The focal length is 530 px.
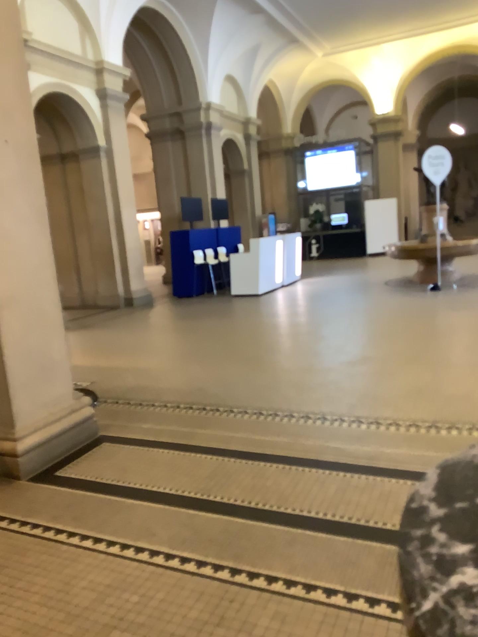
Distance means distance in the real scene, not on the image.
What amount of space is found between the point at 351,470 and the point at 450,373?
1.89m

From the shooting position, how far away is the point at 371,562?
214 cm

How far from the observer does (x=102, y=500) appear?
112 inches

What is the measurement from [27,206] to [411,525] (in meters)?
3.35

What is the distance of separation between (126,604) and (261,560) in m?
0.57

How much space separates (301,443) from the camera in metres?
3.44

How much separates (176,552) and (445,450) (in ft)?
5.53

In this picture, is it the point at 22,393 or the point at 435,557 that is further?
the point at 22,393

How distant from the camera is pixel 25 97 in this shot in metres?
3.33

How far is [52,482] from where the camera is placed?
3.09 m

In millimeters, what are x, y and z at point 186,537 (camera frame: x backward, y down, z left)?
(-2439, 1049, 237)

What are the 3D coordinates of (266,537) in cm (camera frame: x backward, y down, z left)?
(-238, 103, -13)

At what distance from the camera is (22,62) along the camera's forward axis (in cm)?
336

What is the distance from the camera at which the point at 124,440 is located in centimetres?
366

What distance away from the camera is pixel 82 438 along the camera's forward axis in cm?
361

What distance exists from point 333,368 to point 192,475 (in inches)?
86.8

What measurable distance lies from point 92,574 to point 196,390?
239 cm

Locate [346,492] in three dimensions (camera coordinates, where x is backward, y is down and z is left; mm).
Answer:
(-2711, 934, -558)

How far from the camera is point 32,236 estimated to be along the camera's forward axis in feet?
11.1
